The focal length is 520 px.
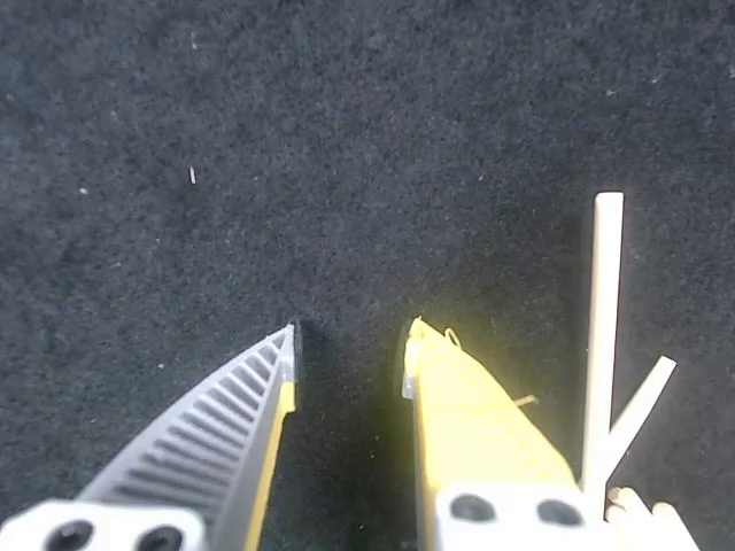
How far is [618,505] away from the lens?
0.15 meters

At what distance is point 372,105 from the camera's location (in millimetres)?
133

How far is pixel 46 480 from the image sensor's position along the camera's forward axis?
5.40 inches

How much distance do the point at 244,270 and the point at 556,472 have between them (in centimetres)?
8.7

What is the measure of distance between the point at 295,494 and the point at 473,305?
0.07 m

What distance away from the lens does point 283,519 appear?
146 millimetres

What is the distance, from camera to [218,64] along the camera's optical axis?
12.9 cm

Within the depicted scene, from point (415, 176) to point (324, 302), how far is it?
0.134 ft

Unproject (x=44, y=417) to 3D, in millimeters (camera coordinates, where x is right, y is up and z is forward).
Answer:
(-80, -38, 135)

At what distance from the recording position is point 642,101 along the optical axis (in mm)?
138

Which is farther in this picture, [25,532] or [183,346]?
[183,346]

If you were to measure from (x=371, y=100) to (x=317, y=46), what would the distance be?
19mm

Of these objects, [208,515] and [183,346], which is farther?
[183,346]

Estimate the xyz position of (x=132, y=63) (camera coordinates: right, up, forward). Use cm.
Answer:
(-5.4, 4.9, 12.7)

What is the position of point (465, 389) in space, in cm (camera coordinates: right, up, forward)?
(2.2, -2.4, 10.4)

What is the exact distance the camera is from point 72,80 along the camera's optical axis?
0.13 metres

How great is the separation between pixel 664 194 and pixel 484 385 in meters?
0.08

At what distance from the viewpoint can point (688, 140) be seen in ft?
0.46

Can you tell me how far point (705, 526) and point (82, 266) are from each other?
19.4 cm

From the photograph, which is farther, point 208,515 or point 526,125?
point 526,125

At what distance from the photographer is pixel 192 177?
13.2 cm
